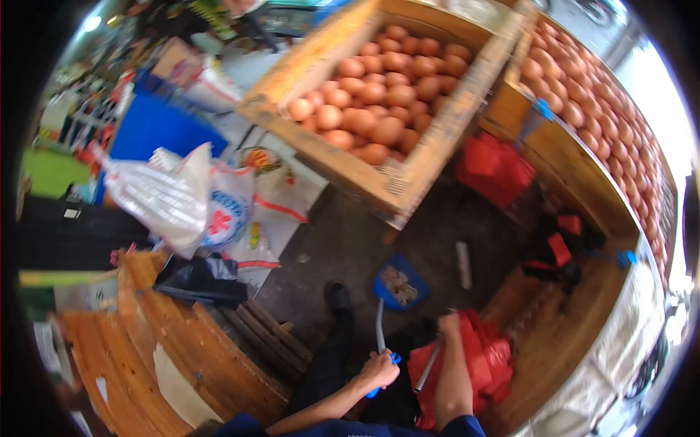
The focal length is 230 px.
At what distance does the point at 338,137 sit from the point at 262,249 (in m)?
0.94

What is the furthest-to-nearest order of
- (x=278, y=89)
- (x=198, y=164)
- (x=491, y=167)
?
(x=198, y=164) > (x=491, y=167) > (x=278, y=89)

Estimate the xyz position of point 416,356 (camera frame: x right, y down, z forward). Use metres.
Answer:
(0.191, 0.430, 0.634)

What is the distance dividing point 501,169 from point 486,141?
7.8 centimetres

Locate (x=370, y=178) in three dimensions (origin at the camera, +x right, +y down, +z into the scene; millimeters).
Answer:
(14, -56, 260)

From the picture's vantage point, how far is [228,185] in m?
0.74

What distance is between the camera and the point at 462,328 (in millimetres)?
568

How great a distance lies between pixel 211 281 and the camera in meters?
0.91

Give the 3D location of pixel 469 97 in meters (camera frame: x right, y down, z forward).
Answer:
(0.153, -0.179, 0.245)

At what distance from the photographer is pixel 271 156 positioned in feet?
3.04

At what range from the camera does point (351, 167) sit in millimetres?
265

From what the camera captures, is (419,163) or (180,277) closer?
(419,163)

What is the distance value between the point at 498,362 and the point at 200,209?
99.9 centimetres

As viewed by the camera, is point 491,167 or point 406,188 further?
point 491,167

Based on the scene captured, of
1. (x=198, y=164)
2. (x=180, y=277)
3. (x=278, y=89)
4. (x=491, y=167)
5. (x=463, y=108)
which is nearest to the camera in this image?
(x=463, y=108)

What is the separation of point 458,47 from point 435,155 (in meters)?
0.32

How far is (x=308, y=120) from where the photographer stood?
0.38 metres

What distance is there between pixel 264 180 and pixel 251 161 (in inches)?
5.51

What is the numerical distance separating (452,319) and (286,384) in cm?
114.2

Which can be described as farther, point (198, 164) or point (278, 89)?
point (198, 164)

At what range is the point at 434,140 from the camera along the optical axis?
24.7 cm

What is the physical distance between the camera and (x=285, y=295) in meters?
1.29

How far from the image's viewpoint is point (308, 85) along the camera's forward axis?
1.231 ft
